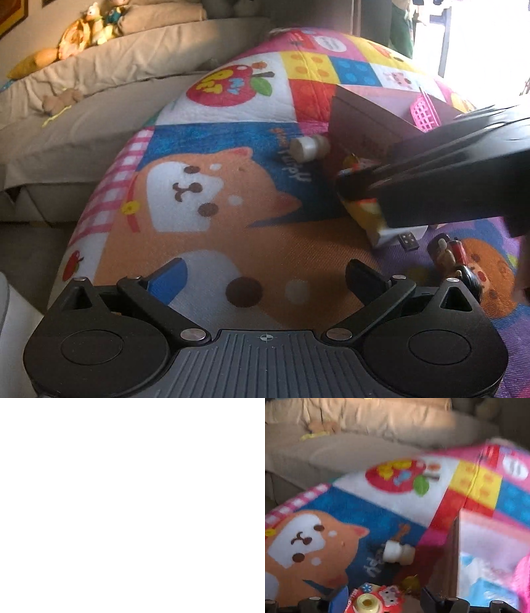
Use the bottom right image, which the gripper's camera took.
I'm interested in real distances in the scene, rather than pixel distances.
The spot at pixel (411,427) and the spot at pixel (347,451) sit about 46.8 cm from each other.
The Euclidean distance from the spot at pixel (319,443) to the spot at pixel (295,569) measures 101.8 cm.
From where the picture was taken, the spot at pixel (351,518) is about 32.6 cm away.
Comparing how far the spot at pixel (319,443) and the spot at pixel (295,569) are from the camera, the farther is the spot at pixel (319,443).
